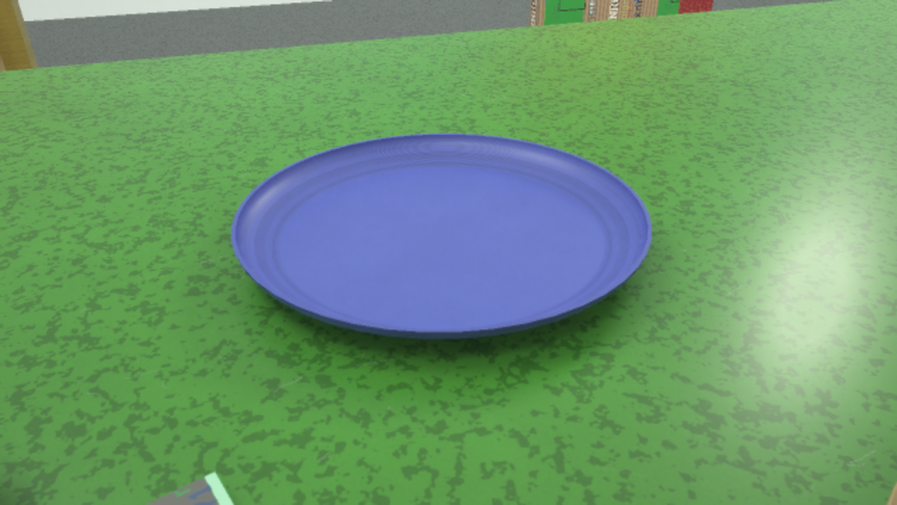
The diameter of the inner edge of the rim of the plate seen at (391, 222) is 0.156 m.
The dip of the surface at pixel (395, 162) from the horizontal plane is 24 degrees.
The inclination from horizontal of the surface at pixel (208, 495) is 0 degrees.
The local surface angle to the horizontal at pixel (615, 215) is 27 degrees.
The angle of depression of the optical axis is 31 degrees.
